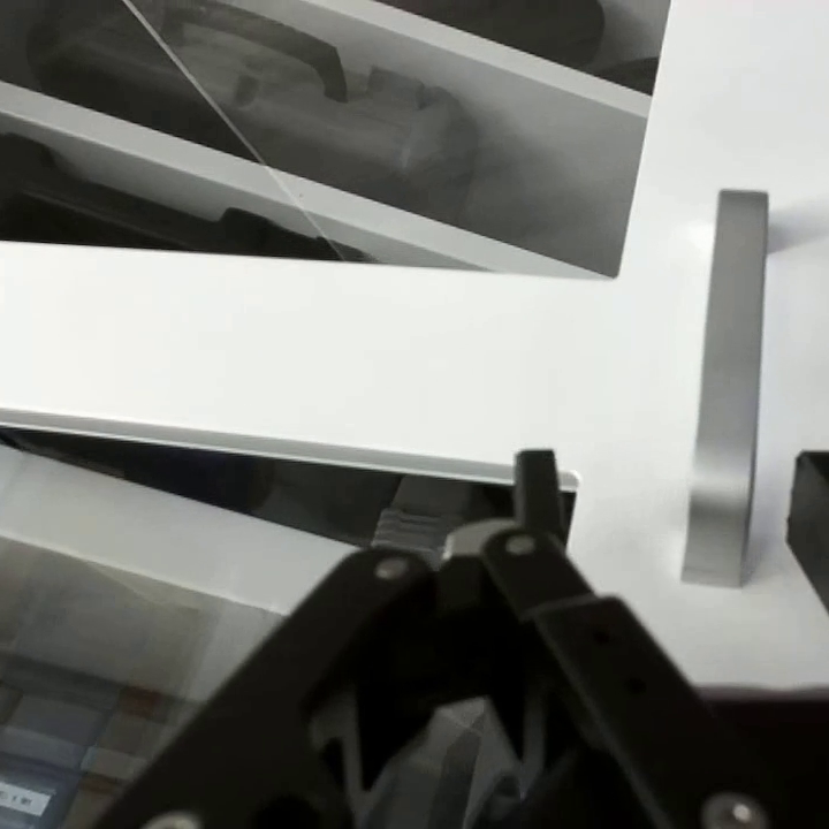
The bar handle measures 1.2 cm across.
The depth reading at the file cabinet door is 22.9 cm.
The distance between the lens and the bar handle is 18.0 cm.
